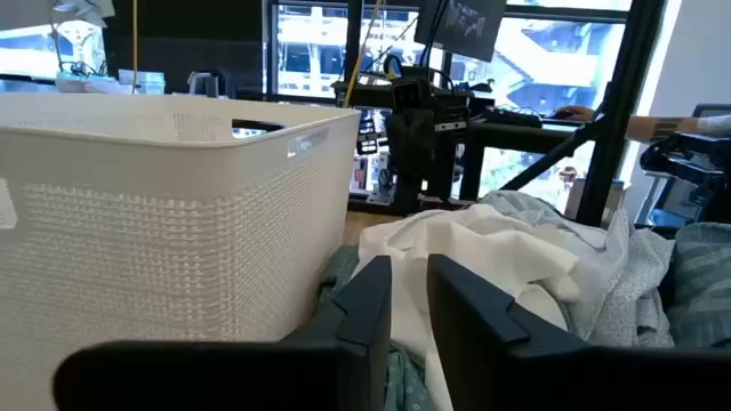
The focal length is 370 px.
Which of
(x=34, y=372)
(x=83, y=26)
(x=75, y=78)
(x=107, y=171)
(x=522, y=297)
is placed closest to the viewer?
(x=107, y=171)

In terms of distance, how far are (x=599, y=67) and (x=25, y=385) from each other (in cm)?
376.7

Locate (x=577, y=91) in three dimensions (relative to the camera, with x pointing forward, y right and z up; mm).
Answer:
(3127, 1777, 1001)

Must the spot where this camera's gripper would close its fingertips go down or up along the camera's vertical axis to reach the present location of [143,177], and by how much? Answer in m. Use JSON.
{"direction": "up", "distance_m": 0.034}

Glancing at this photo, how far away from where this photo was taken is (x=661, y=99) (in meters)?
2.339

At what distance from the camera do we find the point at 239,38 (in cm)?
305.9

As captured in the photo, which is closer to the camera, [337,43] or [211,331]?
[211,331]

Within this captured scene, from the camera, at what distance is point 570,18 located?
9.664 ft

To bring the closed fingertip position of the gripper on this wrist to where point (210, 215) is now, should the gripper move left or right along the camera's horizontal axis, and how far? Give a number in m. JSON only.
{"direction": "left", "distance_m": 0.087}

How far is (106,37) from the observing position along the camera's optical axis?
294.8 cm

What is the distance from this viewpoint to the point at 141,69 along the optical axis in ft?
9.977

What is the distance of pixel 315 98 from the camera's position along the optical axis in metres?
3.288

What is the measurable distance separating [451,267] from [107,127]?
460mm

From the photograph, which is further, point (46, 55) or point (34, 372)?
point (46, 55)

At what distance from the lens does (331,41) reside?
317.3 cm

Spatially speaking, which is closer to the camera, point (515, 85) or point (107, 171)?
point (107, 171)

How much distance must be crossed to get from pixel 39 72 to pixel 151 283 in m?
3.907

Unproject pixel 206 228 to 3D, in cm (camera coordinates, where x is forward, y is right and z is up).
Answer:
(18.2, -8.0, -1.0)

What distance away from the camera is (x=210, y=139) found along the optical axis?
20.22 inches

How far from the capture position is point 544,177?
2.776 feet

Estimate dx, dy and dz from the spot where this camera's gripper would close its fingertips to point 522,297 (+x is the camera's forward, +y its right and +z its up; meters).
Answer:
(0.225, 0.129, -0.061)

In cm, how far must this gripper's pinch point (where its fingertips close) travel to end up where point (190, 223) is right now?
12.1

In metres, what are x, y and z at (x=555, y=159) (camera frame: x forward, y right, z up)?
(0.722, 0.367, 0.098)

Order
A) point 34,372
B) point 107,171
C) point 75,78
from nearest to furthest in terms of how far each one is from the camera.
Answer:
point 107,171
point 34,372
point 75,78

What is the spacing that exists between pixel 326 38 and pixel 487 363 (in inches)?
136.37

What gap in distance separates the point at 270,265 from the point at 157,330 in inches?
2.91

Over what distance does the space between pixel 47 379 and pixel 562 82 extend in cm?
362.0
